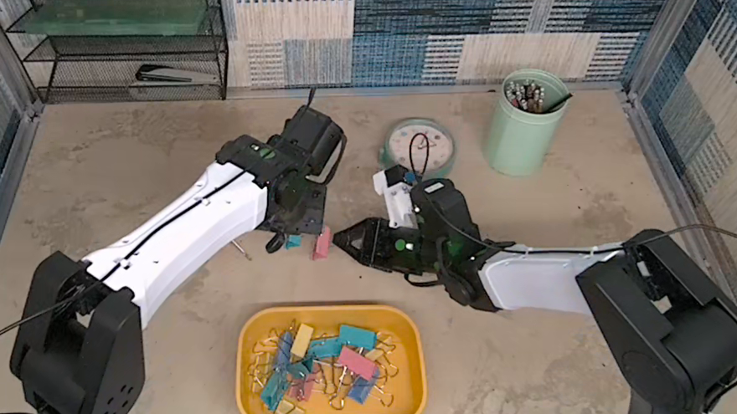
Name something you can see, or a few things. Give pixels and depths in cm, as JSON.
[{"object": "yellow plastic storage box", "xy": [301, 370], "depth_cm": 83.7}, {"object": "black wire mesh shelf", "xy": [127, 5], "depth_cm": 107.4}, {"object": "pens in holder", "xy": [529, 97], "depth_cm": 97.7}, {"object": "mint green pen holder", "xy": [519, 142], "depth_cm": 105.3}]
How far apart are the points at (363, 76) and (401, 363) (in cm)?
57.4
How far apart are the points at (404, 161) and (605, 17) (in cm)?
45.6
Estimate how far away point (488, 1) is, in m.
1.12
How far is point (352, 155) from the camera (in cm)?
113.7
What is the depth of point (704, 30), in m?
1.06
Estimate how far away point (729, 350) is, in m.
0.51
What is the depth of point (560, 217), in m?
1.05
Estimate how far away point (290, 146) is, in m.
0.70
